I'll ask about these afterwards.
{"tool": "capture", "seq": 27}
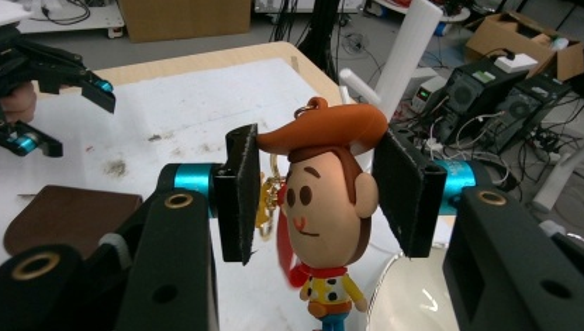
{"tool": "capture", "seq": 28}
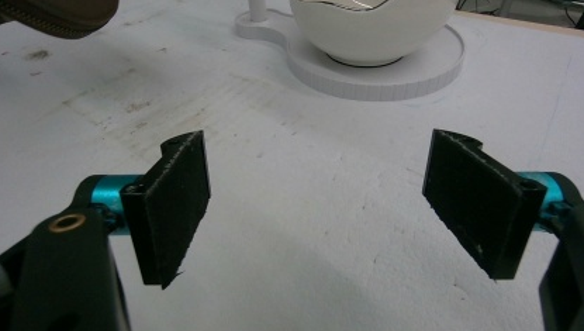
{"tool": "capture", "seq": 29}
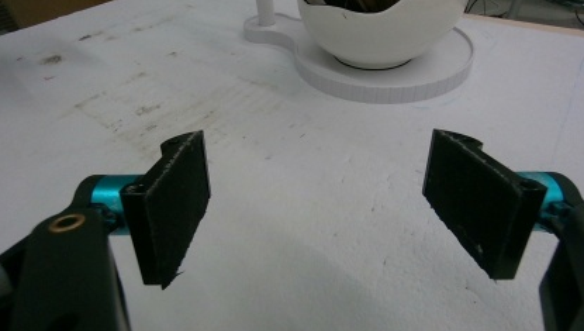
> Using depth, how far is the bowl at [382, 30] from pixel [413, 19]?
2.1 cm
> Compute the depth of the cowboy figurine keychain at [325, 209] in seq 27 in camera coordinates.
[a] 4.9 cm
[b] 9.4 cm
b
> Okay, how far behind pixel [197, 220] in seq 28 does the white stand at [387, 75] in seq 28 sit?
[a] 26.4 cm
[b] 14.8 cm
b
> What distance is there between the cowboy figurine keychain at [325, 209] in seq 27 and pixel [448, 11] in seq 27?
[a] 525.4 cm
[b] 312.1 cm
b
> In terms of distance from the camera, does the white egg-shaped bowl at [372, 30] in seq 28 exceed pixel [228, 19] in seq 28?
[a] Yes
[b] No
b
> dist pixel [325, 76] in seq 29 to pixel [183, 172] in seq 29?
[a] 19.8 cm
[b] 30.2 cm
a
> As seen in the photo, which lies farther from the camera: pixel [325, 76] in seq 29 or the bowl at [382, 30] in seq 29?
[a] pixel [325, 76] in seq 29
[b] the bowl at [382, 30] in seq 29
a
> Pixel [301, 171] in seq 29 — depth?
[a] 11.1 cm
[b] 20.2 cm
b
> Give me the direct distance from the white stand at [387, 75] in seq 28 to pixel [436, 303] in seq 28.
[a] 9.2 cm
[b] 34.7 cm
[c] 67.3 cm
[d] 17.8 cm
d
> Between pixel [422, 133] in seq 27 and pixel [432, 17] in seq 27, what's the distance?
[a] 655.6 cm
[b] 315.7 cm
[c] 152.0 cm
c
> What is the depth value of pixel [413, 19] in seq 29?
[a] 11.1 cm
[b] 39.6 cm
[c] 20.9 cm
c
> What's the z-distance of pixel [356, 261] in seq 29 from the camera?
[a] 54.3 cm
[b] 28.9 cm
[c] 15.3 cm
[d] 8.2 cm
c
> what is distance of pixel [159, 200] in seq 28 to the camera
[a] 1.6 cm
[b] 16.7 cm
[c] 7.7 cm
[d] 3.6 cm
c
